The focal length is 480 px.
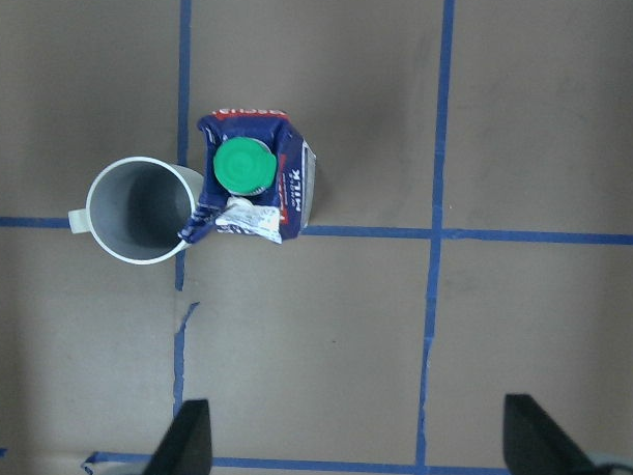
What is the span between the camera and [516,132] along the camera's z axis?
45.1 centimetres

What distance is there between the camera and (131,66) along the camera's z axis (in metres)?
0.450

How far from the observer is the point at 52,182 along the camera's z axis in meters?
0.462

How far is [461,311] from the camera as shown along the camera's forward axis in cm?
46.9

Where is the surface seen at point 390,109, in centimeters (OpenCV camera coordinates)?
(6.9, -12.0, 45.0)

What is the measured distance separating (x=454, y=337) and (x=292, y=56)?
31.0 centimetres

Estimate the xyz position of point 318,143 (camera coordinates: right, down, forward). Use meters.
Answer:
(0.002, -0.089, 0.455)

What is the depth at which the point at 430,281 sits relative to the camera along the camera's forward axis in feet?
1.530

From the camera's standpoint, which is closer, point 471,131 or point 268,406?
point 471,131

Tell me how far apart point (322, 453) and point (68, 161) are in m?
0.379

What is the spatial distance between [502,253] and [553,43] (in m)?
0.200

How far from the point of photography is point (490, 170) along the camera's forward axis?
0.455 meters

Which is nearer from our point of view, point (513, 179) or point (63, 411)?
point (513, 179)

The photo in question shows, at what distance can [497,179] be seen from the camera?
45.6 centimetres

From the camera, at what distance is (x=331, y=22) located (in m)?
0.443

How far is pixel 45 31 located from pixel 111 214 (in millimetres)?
198

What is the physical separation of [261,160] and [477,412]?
35.7 centimetres

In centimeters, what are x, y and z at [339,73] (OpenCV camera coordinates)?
(2.1, -15.3, 44.8)

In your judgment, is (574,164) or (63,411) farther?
(63,411)

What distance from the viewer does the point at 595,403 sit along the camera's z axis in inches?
18.74

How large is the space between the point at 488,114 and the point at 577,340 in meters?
0.236
